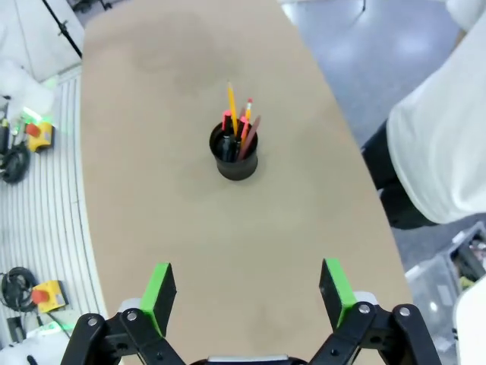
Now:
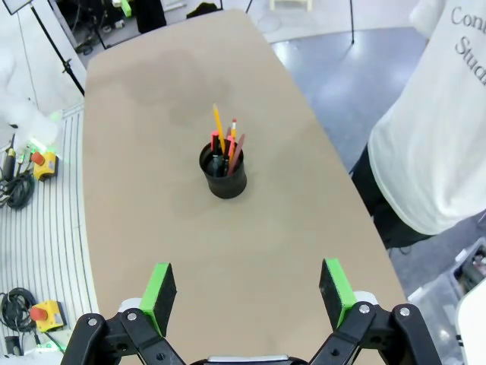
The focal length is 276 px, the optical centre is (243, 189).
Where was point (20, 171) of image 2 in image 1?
[15, 143]
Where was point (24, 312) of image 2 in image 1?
[25, 292]
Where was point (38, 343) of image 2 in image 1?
[40, 324]
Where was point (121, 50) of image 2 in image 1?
[122, 12]
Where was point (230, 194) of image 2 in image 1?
[240, 176]
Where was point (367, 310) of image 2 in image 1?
on the gripper
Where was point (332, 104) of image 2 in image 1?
[340, 70]
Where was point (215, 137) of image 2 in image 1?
[227, 117]
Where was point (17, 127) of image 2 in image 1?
[9, 98]
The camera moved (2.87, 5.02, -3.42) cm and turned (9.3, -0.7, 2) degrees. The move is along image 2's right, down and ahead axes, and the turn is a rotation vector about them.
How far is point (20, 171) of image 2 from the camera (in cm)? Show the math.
In image 1: (15, 143)
Lens distortion: too large to triangulate
Depth ≈ 76.5 cm
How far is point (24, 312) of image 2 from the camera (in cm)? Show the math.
In image 1: (25, 292)
Lens distortion: too large to triangulate
Depth ≈ 58.9 cm
